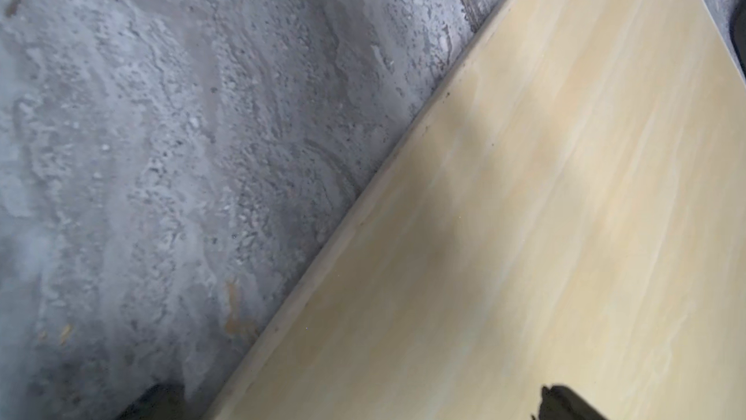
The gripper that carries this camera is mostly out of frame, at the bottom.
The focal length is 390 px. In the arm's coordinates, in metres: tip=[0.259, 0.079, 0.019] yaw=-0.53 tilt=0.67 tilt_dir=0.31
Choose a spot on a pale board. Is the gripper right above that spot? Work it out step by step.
Pale board: at (579, 237)
Spot straight below the gripper: (337, 386)
Error right in the picture ≈ 0.103 m
Error up in the picture ≈ 0.035 m
Picture right, in the arm's axes = (cos(yaw), sin(yaw)) = (cos(-0.53), sin(-0.53)) = (0.863, -0.506)
Picture up, in the arm's axes = (-sin(yaw), cos(yaw)) = (0.506, 0.863)
Move = error right × picture right + error up × picture up = 0.103 × (0.863, -0.506) + 0.035 × (0.506, 0.863) = (0.107, -0.022) m
Target = tip + move = (0.259, 0.079) + (0.107, -0.022) = (0.366, 0.057) m
Length of the move = √(0.107² + (-0.022)²) = 0.109 m
Lined up (within 0.02 m)? 0.109 ≥ 0.02, so no
